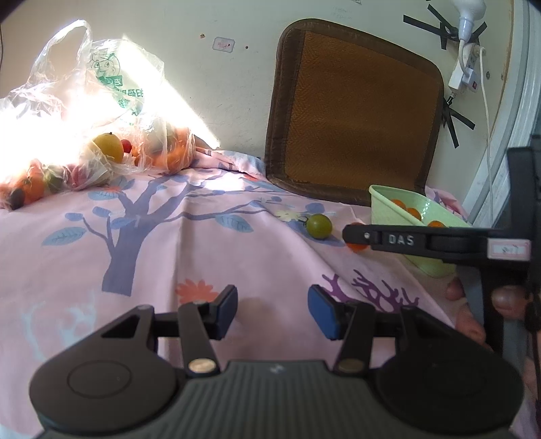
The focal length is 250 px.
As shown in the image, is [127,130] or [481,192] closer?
[127,130]

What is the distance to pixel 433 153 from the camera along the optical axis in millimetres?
482

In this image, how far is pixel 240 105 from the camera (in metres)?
0.39

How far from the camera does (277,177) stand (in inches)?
16.37

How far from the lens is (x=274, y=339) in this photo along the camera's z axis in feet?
0.48

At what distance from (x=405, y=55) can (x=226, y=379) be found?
0.55m

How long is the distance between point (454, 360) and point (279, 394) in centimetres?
4.9

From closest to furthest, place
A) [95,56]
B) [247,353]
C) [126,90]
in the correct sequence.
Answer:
[247,353], [95,56], [126,90]

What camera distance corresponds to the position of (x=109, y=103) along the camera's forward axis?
0.27 meters

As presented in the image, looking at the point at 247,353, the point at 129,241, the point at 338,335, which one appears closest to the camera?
the point at 338,335

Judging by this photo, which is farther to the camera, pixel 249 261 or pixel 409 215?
pixel 409 215

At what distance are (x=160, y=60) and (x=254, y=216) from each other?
1.022 ft

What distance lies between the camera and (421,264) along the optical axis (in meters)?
0.26

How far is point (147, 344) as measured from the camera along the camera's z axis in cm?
6.6

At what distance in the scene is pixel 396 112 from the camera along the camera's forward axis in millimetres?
416

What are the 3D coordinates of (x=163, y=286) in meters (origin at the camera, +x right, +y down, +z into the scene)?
(-0.077, 0.037, 0.157)

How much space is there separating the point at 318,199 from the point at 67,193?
36.2 centimetres

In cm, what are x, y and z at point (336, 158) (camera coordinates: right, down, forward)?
(11.3, -13.7, 45.0)

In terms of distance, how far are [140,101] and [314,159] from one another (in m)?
0.32

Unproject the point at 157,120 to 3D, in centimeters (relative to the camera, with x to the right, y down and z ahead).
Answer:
(-15.6, -14.6, 28.2)

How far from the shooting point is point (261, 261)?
0.21 metres

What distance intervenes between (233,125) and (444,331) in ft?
1.39

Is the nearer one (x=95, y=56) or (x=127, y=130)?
(x=95, y=56)
